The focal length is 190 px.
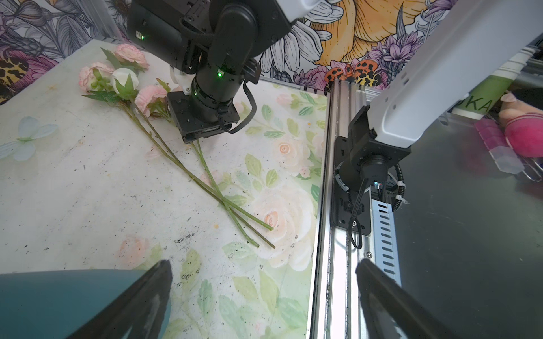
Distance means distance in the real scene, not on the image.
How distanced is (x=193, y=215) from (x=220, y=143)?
0.502 feet

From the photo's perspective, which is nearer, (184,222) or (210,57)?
(210,57)

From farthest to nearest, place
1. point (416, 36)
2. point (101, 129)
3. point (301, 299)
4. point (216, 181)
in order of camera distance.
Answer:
point (416, 36)
point (101, 129)
point (216, 181)
point (301, 299)

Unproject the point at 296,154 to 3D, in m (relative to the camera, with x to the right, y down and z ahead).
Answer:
(0.066, -0.019, 0.415)

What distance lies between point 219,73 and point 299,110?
0.994 ft

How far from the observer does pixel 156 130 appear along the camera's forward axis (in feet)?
1.365

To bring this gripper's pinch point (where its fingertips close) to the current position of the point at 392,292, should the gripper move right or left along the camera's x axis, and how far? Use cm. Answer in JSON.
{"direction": "right", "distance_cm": 4.7}

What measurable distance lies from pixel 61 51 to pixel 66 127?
0.950ft

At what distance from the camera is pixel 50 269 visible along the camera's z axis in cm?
27.8

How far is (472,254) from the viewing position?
337 millimetres

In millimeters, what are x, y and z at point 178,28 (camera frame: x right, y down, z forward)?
(-88, -129, 193)

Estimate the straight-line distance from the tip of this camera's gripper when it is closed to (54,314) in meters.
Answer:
0.133

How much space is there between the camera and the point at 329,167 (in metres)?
0.405

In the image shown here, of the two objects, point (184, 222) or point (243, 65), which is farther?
point (184, 222)

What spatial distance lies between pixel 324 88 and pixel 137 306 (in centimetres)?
63.3

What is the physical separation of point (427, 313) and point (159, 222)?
1.153ft

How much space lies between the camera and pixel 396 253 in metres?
0.329

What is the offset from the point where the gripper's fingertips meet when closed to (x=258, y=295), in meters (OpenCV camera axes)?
(-0.010, 0.131, 0.187)

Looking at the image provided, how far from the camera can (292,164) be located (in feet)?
1.320

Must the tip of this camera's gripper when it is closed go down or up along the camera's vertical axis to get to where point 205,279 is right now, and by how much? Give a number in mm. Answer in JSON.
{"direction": "down", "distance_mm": 112}

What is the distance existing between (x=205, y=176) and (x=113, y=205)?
0.158m

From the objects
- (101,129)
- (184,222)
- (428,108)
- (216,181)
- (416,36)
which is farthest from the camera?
(416,36)

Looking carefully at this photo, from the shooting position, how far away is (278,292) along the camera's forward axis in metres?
0.286

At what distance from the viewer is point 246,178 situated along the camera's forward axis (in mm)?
377

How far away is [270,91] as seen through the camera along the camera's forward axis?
513mm

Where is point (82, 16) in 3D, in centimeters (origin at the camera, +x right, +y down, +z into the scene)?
(-53.0, -40.0, 55.0)

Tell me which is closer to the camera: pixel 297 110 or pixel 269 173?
pixel 269 173
